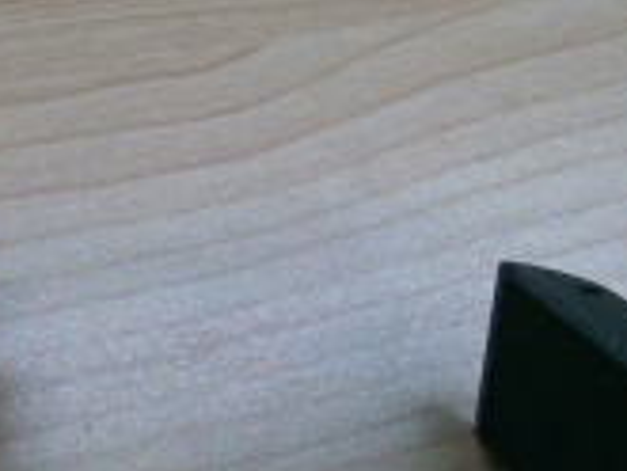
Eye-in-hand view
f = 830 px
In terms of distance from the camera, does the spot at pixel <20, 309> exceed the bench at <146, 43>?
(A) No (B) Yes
A
